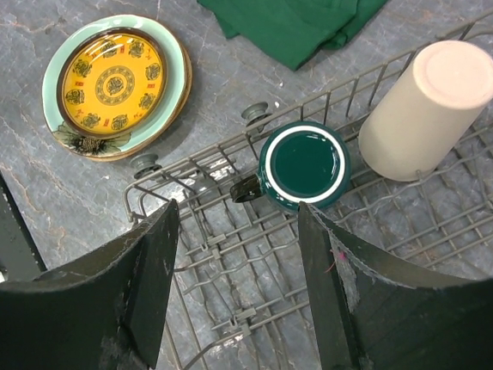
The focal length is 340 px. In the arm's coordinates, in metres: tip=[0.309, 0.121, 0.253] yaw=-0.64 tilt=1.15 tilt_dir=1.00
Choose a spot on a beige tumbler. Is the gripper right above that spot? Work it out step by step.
Beige tumbler: at (451, 81)
Where the gripper would land: (271, 241)
Gap right in the picture ≈ 0.143 m
Gap up in the picture ≈ 0.104 m
Picture right, in the arm's axes = (cos(yaw), sin(yaw)) = (cos(-0.64), sin(-0.64)) = (0.802, -0.597)
Picture up, in the arm's axes = (-sin(yaw), cos(yaw)) = (0.597, 0.802)
Move = gap right × picture right + gap up × picture up = 0.143 × (0.802, -0.597) + 0.104 × (0.597, 0.802) = (0.177, -0.002) m
New position = tip + move = (0.309, 0.121) + (0.177, -0.002) = (0.486, 0.119) m
Distance to move = √(0.177² + (-0.002)²) = 0.177 m
Lined up (within 0.02 m)? 0.177 ≥ 0.02, so no
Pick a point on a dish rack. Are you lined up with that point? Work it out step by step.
Dish rack: at (239, 313)
Where the gripper would land: (271, 241)
Gap right in the picture ≈ -0.034 m
Gap up in the picture ≈ -0.074 m
Picture right, in the arm's axes = (cos(yaw), sin(yaw)) = (cos(-0.64), sin(-0.64)) = (0.802, -0.597)
Picture up, in the arm's axes = (-sin(yaw), cos(yaw)) = (0.597, 0.802)
Move = gap right × picture right + gap up × picture up = -0.034 × (0.802, -0.597) + (-0.074) × (0.597, 0.802) = (-0.071, -0.039) m
New position = tip + move = (0.309, 0.121) + (-0.071, -0.039) = (0.238, 0.082) m
Distance to move = √((-0.071)² + (-0.039)²) = 0.081 m
Lined up (within 0.02 m)? 0.081 ≥ 0.02, so no
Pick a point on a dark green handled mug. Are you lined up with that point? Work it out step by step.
Dark green handled mug: at (304, 160)
Where the gripper would land: (271, 241)
Gap right in the picture ≈ 0.037 m
Gap up in the picture ≈ 0.065 m
Picture right, in the arm's axes = (cos(yaw), sin(yaw)) = (cos(-0.64), sin(-0.64)) = (0.802, -0.597)
Picture up, in the arm's axes = (-sin(yaw), cos(yaw)) = (0.597, 0.802)
Move = gap right × picture right + gap up × picture up = 0.037 × (0.802, -0.597) + 0.065 × (0.597, 0.802) = (0.068, 0.030) m
New position = tip + move = (0.309, 0.121) + (0.068, 0.030) = (0.377, 0.151) m
Distance to move = √(0.068² + 0.030²) = 0.074 m
Lined up (within 0.02 m)? 0.074 ≥ 0.02, so no
